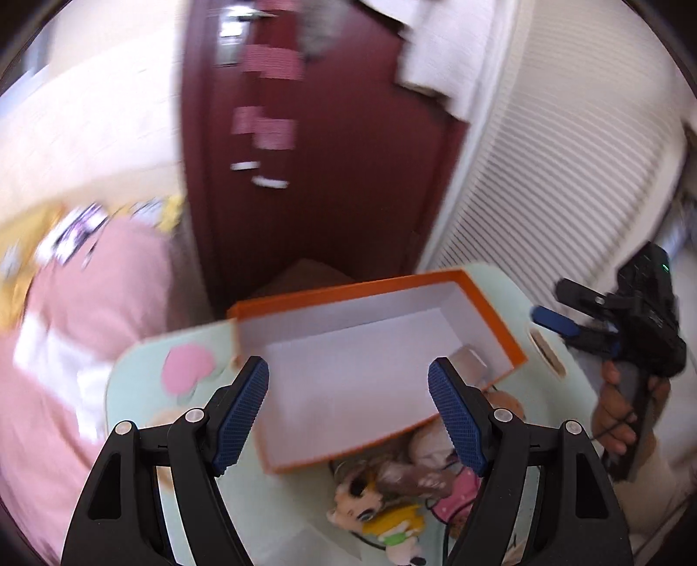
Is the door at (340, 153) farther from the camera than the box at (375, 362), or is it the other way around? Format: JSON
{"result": "door"}

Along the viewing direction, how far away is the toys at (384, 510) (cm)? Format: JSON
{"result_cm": 14.0}

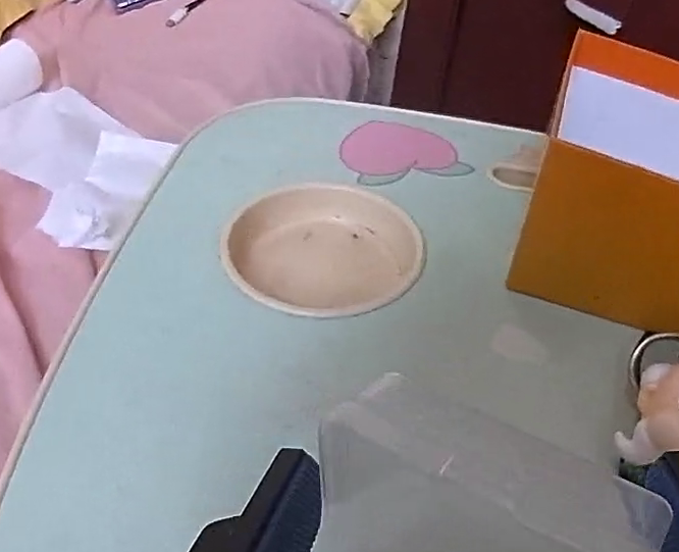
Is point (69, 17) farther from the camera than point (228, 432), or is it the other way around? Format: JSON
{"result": "point (69, 17)"}

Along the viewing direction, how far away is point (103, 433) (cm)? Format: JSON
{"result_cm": 18.1}

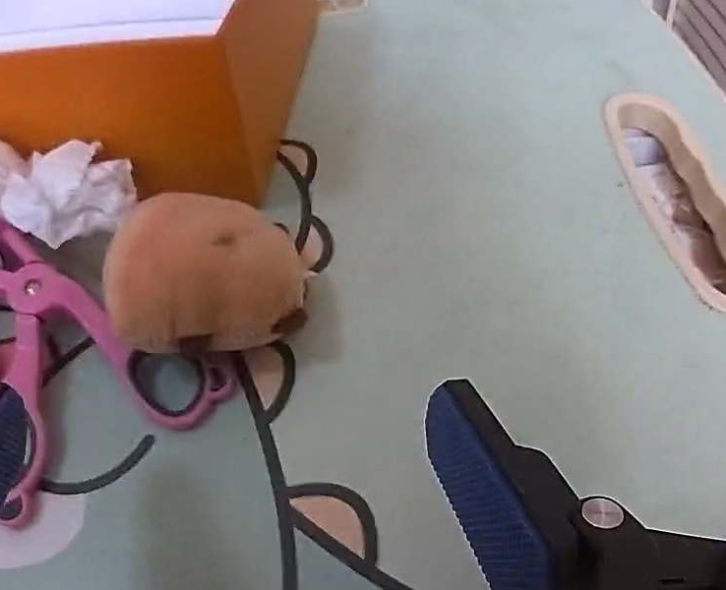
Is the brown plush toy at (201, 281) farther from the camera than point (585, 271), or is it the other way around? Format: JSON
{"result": "point (585, 271)"}

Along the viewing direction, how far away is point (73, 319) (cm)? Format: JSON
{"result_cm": 16.2}

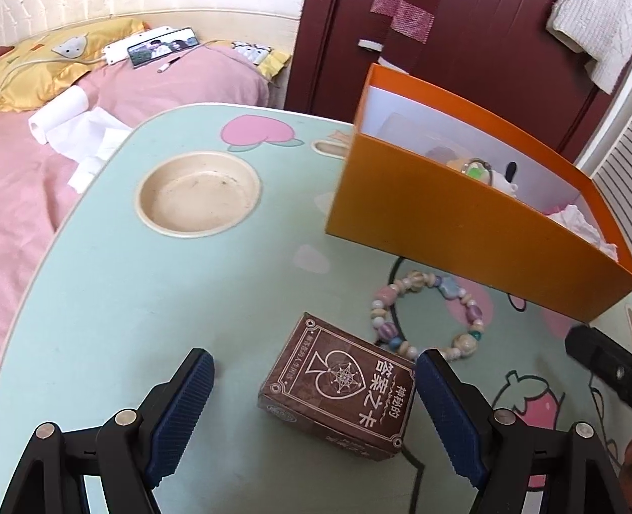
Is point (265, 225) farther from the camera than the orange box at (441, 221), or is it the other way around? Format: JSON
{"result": "point (265, 225)"}

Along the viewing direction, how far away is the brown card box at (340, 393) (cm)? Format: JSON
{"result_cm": 10.2}

